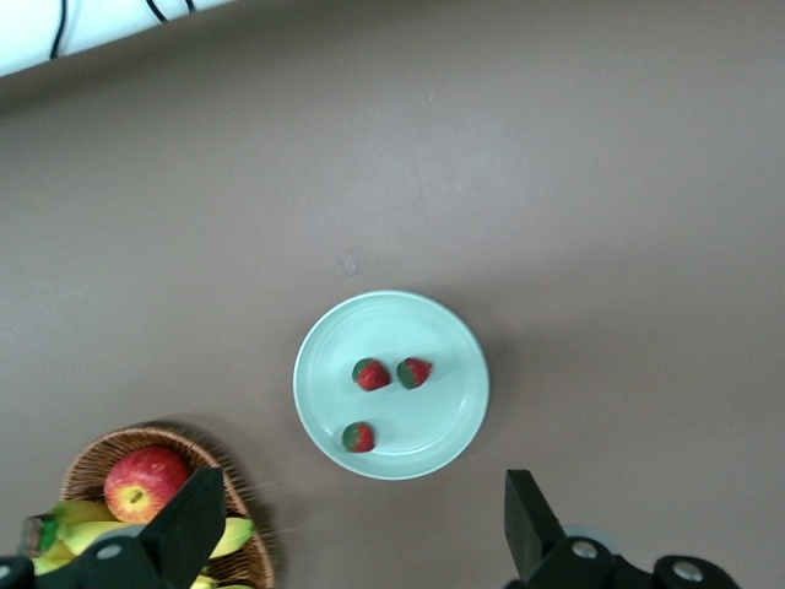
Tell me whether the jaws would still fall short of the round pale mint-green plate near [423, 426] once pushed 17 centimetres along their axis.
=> Yes.
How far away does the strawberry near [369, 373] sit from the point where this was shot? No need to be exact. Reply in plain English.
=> That's 47 centimetres.
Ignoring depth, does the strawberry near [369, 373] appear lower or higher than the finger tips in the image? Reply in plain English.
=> The strawberry near [369, 373] is higher in the image.
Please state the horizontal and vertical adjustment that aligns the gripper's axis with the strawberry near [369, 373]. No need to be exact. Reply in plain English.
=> Move 2 centimetres left and 4 centimetres down.
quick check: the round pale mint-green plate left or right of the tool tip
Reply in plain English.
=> Right, that's it.
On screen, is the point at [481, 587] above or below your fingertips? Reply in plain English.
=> In the picture, the point at [481, 587] is below the fingertips.
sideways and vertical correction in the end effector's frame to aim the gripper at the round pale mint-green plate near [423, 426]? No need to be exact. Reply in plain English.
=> Shift 4 centimetres right and 10 centimetres down.
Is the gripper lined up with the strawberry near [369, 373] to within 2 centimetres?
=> No.
